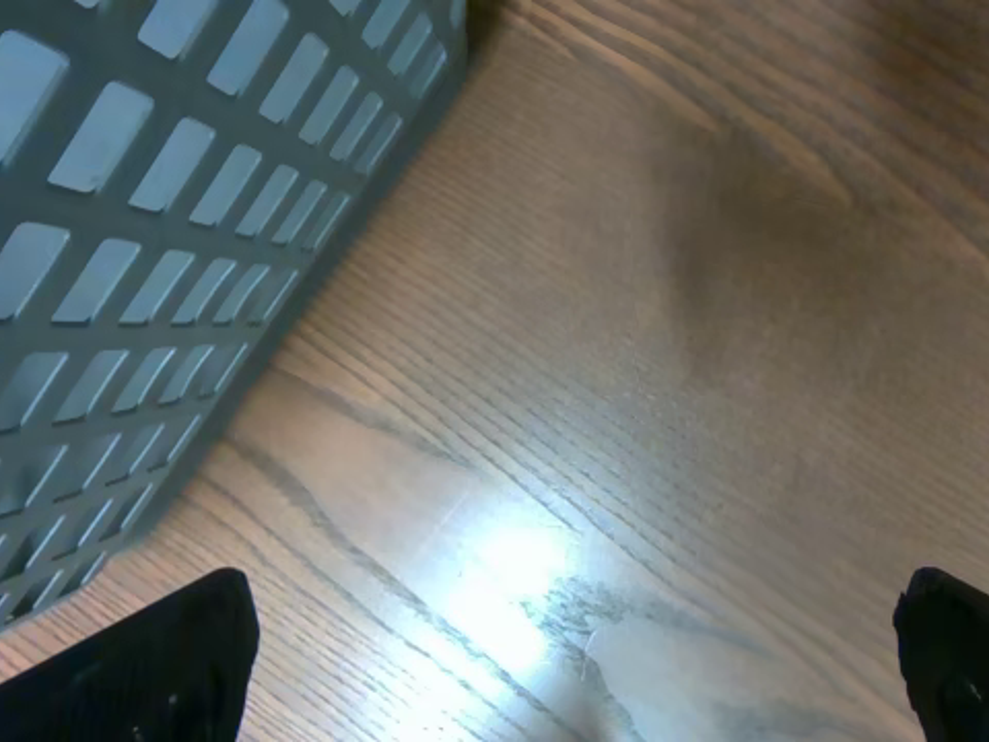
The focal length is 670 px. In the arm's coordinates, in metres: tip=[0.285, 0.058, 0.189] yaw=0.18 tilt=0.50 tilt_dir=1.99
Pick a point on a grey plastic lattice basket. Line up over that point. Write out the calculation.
Grey plastic lattice basket: pixel (112, 248)
Where the gripper would land: (625, 463)
Error right in the image ≈ -0.125 m
Error up in the image ≈ 0.066 m
Image right, in the arm's axes = (cos(yaw), sin(yaw)) = (cos(0.18), sin(0.18)) = (0.984, 0.179)
Image up, in the arm's axes = (-sin(yaw), cos(yaw)) = (-0.179, 0.984)
Move = error right × image right + error up × image up = -0.125 × (0.984, 0.179) + 0.066 × (-0.179, 0.984) = (-0.135, 0.043) m
Goal = tip + move = (0.285, 0.058) + (-0.135, 0.043) = (0.150, 0.101) m
Distance to move = √((-0.135)² + 0.043²) = 0.142 m
Already lined up (within 0.02 m)? 0.142 ≥ 0.02, so no
